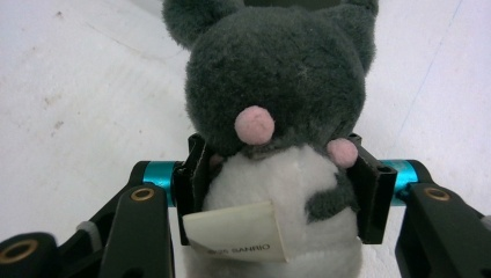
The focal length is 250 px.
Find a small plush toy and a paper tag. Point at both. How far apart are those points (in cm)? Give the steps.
Small plush toy: at (280, 60), depth ≈ 6.7 cm
Paper tag: at (232, 233), depth ≈ 6.3 cm
Offset across the image ≈ 4.6 cm
Depth offset = 6.7 − 6.3 = 0.4 cm
Straight-line distance = √(offset across the image² + depth offset²) = √(4.6² + 0.4²) = 4.6 cm
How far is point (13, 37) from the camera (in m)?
0.277
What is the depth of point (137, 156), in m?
0.209
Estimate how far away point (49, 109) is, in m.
0.237
